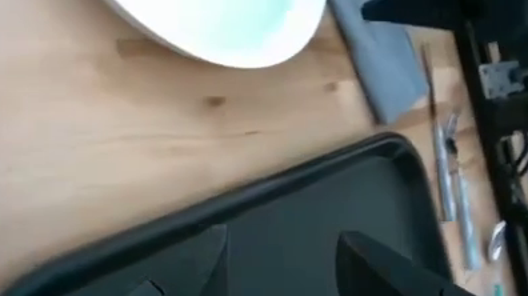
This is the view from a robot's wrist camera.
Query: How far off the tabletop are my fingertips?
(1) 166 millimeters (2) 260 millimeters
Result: 1
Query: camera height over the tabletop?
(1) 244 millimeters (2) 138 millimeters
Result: 1
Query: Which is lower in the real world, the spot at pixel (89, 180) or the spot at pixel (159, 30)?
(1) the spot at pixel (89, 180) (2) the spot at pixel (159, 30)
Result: 1
